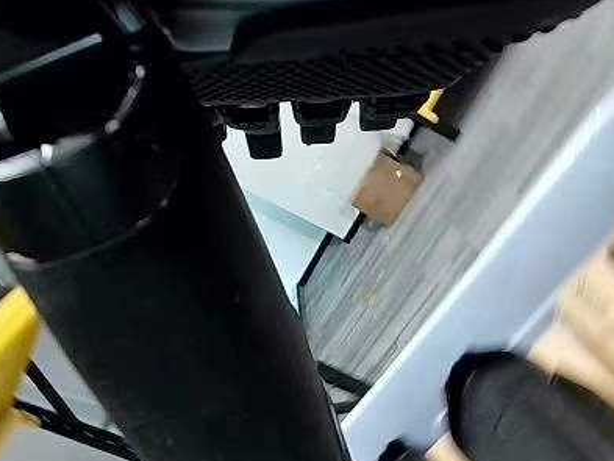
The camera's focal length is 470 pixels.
**Question:** Find the depth of the surface at column 246, row 327.
**Answer:** 6.2 cm

**Question:** distance camera the surface at column 216, row 372
**Answer:** 6.1 cm

**Question:** Work out how far the surface at column 216, row 372 is from the surface at column 261, row 325.
**Answer:** 0.9 cm

**Question:** In this picture, how far from the camera is the surface at column 150, row 63?
**Answer:** 5.1 cm

**Question:** What's the as-the-crow-flies distance from the surface at column 150, row 63 to the surface at column 246, row 327?
**Answer:** 3.4 cm

**Question:** Give an estimate of the distance between the surface at column 307, row 430 and the surface at column 275, row 433.
**Answer:** 0.6 cm

**Question:** which one is more distant the surface at column 307, row 430 or the surface at column 141, row 2
**Answer:** the surface at column 307, row 430

